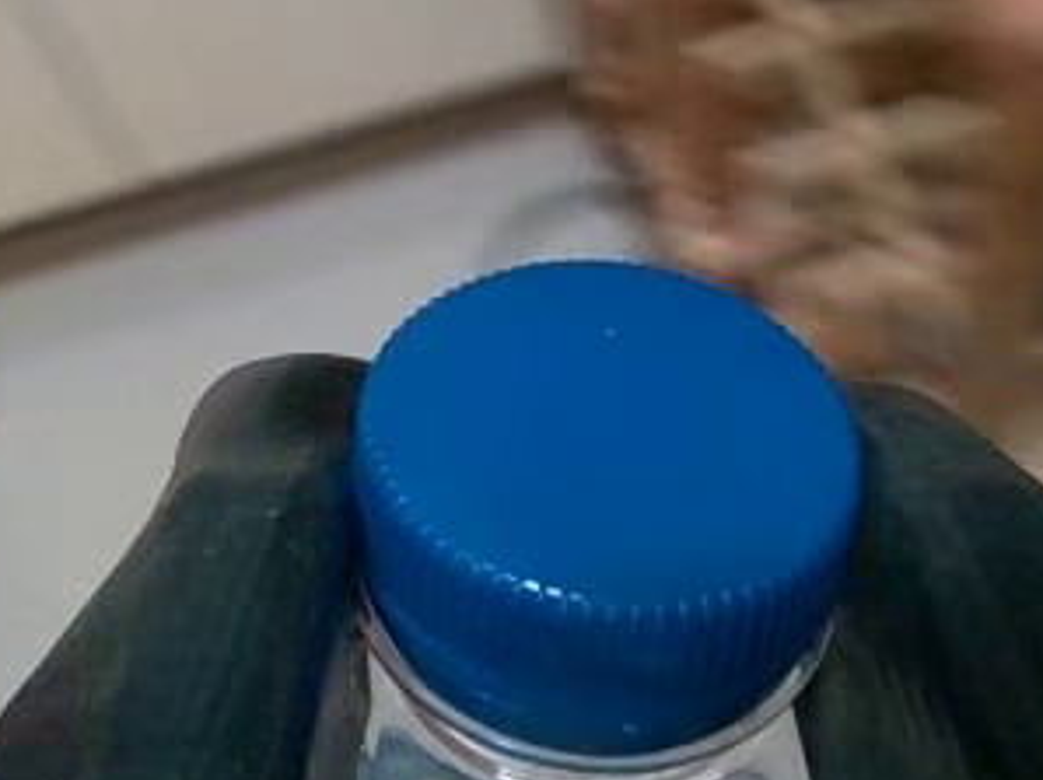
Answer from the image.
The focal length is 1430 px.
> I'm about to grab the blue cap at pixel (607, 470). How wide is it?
About 1.0 inches
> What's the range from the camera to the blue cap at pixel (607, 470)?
About 3.0 inches
